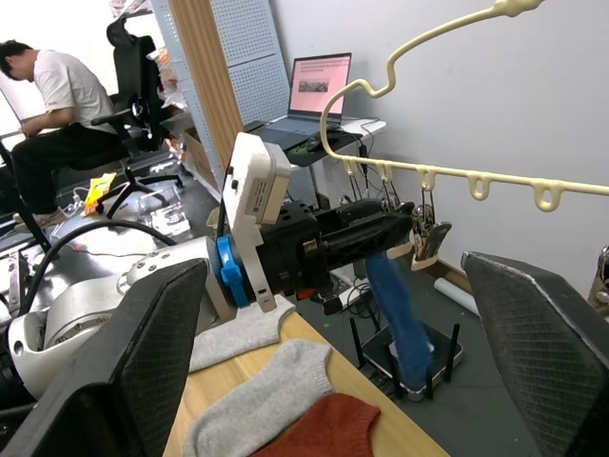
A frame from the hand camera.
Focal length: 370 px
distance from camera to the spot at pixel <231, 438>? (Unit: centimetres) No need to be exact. 35 centimetres.
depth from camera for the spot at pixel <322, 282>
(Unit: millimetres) 225 millimetres.
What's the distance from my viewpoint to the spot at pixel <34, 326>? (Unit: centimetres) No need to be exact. 22 centimetres.
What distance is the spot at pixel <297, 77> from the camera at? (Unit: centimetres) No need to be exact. 148 centimetres.
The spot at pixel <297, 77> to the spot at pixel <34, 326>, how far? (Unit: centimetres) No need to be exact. 142 centimetres.
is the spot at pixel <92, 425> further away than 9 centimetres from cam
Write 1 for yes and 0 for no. 0
